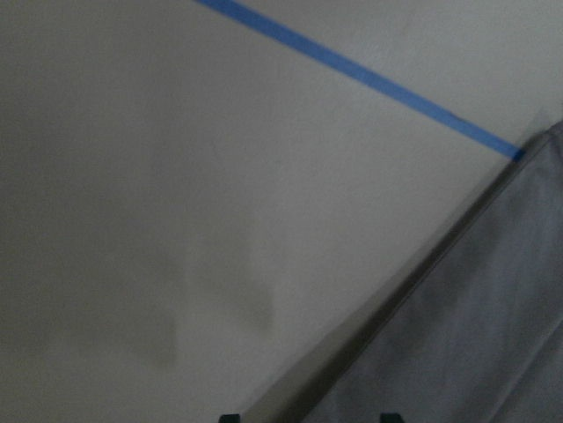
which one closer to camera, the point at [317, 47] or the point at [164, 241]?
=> point at [164, 241]
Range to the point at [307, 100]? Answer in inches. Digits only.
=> 8.5
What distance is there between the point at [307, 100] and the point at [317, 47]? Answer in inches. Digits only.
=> 1.2
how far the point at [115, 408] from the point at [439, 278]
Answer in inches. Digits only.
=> 7.2
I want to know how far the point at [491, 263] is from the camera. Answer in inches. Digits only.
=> 10.1
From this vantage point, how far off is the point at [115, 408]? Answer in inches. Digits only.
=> 7.0
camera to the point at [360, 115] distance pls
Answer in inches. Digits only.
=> 8.9
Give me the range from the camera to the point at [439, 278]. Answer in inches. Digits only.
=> 9.5
